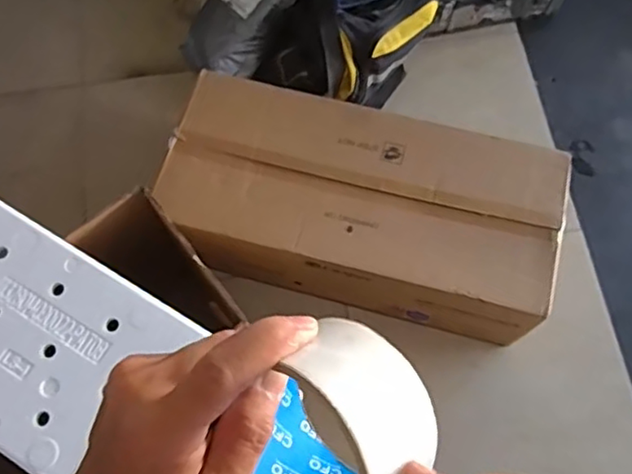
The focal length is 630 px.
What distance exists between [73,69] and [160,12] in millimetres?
302

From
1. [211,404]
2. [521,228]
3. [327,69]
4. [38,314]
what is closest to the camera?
[211,404]

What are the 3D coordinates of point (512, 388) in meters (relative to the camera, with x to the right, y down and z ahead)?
(0.419, 0.324, 1.336)

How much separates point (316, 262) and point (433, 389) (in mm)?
393

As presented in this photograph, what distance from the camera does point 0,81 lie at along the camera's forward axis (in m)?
1.760

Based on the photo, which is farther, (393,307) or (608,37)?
(608,37)

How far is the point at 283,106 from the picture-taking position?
1320 millimetres

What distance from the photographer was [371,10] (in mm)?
1444

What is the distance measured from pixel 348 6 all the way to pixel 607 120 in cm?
76.2

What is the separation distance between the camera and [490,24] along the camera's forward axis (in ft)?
5.552

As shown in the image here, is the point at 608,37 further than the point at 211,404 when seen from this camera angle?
Yes

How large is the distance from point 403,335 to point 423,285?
0.204 metres

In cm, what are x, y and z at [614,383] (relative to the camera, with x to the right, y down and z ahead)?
(63.0, 30.9, 132.6)

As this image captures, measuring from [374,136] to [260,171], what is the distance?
0.250 metres

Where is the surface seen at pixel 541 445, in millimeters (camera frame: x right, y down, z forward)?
(465, 432, 1296)

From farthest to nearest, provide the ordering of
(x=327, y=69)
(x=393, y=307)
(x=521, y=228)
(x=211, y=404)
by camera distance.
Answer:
(x=327, y=69), (x=393, y=307), (x=521, y=228), (x=211, y=404)

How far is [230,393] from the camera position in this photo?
9.62 inches

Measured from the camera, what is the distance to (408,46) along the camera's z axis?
146.4cm

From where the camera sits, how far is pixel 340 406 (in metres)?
0.238

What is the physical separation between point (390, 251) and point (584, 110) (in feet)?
2.654

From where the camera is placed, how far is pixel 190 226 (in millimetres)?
1270

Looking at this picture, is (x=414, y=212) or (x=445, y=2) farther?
(x=445, y=2)

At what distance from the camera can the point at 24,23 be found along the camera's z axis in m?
1.790
